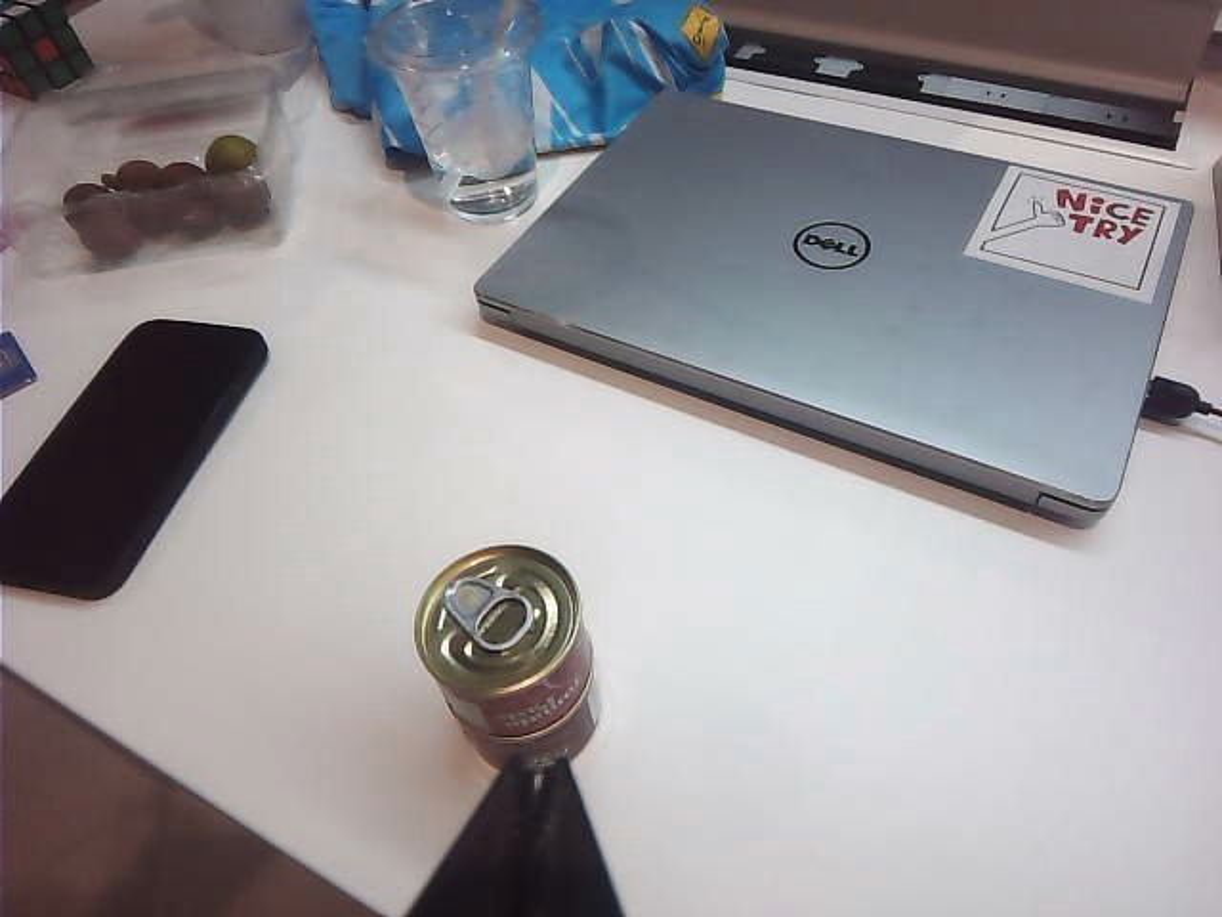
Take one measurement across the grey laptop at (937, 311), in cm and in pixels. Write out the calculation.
Actual span: about 31.5 cm
Opposite edges: (551, 208), (1150, 369)
Apparent span = sqrt((1150 - 551)^2 + (369 - 208)^2) = 620 px
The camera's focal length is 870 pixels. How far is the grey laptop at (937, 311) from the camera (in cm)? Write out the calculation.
Depth = focal length * actual span / apparent span = 870 * 31.5 / 620 = 44.2 cm
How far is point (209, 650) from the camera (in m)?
0.361
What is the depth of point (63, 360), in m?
0.484
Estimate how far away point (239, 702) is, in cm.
34.5
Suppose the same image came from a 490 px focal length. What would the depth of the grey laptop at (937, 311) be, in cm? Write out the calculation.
Depth = focal length * actual span / apparent span = 490 * 31.5 / 620 = 24.9 cm
